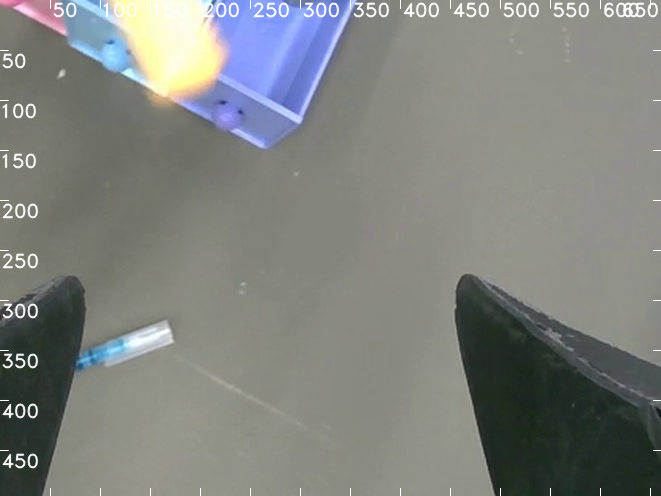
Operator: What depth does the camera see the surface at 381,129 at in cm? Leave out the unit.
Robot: 44.9
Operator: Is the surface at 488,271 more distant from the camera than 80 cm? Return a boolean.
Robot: False
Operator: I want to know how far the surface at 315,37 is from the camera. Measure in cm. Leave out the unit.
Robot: 43.0
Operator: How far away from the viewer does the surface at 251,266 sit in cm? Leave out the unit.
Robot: 41.2
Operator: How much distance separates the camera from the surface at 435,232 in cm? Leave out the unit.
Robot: 45.6
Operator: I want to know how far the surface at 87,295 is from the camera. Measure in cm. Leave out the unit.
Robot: 37.8
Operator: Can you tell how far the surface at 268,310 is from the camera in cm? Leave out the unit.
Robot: 41.3
